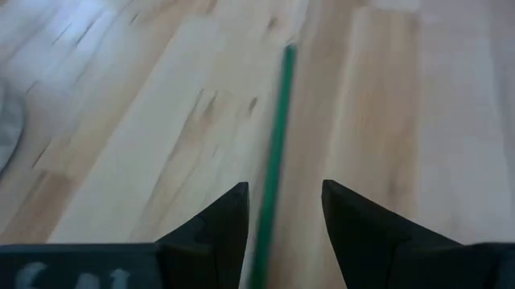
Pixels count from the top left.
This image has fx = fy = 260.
**Which way and how far, on each of its three axes, should the hand travel to reach the green pencil @ column 277, row 144? In inches, please.**
Left by 0.0 in, up by 0.2 in, forward by 1.9 in

